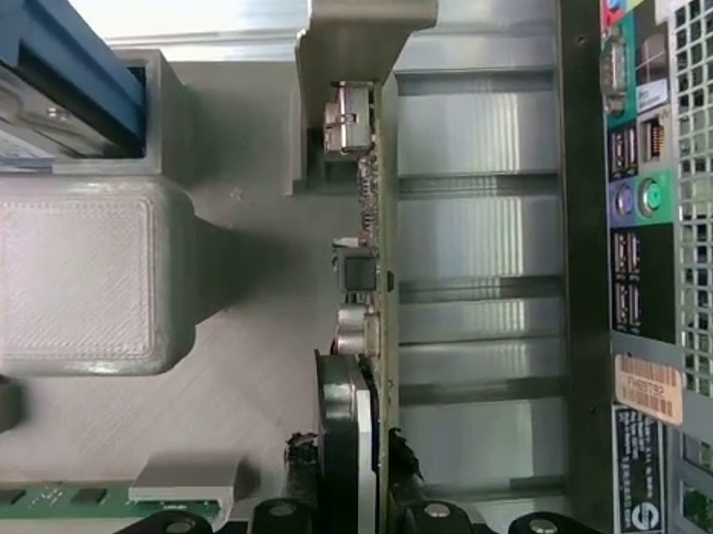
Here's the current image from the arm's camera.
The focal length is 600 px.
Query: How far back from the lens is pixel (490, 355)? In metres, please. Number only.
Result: 0.24
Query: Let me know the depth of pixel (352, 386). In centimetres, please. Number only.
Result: 14
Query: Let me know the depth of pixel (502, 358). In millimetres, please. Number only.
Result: 239
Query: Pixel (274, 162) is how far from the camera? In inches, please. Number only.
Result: 9
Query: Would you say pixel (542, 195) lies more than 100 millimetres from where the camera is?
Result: Yes.
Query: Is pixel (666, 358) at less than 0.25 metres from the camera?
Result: Yes.
